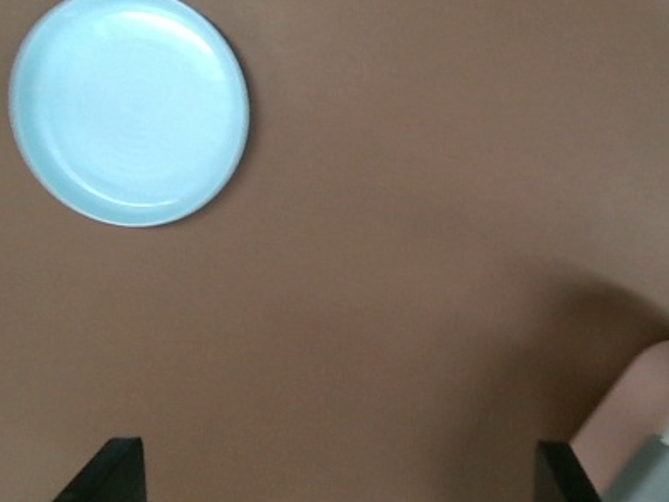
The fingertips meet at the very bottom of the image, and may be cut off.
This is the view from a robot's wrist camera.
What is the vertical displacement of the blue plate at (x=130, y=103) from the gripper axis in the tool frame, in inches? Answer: up 5.1 inches
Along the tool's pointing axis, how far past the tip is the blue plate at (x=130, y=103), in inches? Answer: 14.8 inches
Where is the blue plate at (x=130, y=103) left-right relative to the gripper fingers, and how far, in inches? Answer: left 7.5 inches
